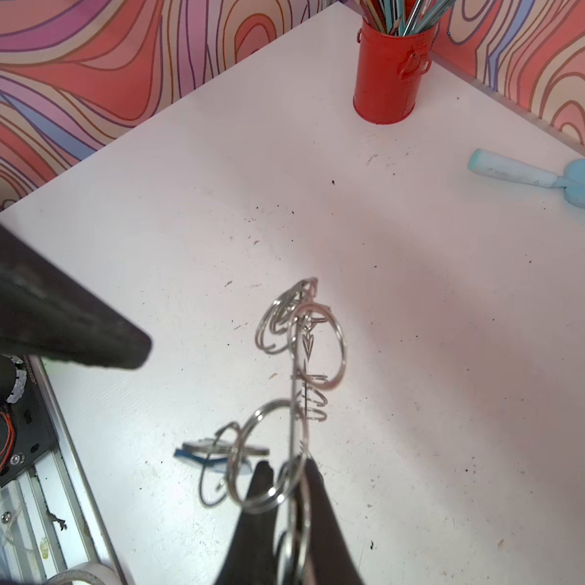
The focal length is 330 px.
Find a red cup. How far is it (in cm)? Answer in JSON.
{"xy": [396, 62], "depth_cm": 41.2}
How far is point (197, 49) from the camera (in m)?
0.57
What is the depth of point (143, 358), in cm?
7.3
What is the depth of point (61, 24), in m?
0.44
